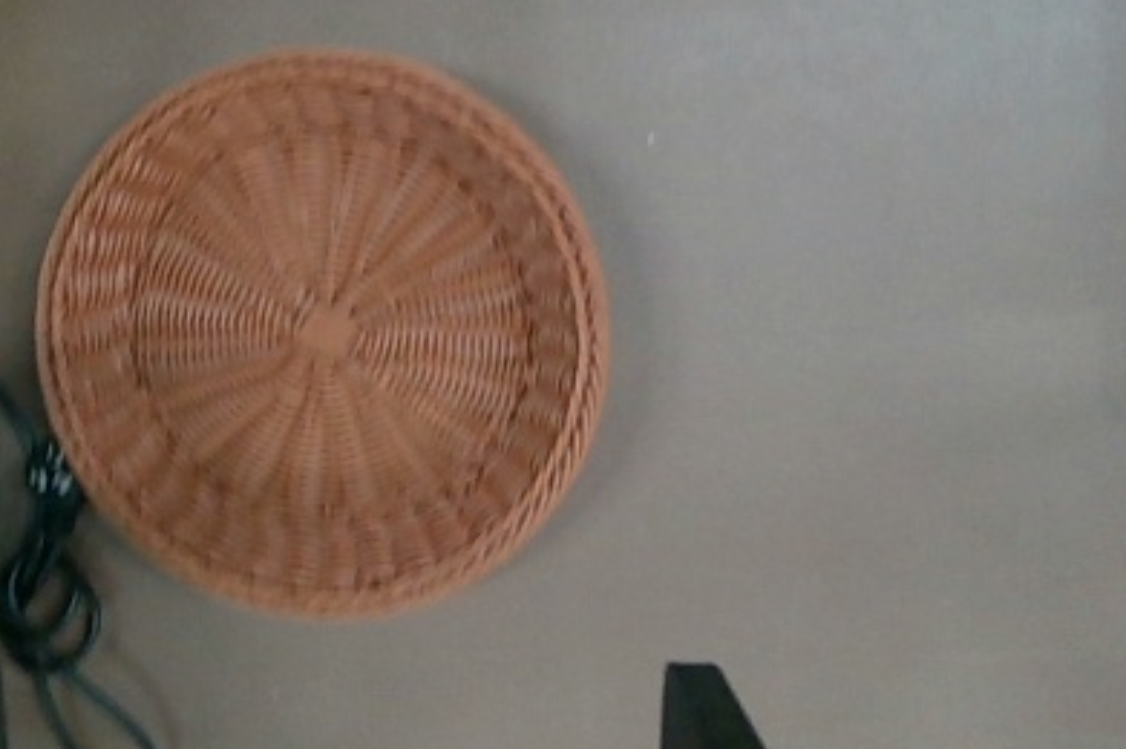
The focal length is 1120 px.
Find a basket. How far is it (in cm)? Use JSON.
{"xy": [323, 315], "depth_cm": 60.5}
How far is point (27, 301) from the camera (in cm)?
62.7
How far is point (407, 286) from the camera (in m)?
0.60
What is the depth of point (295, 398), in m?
0.61
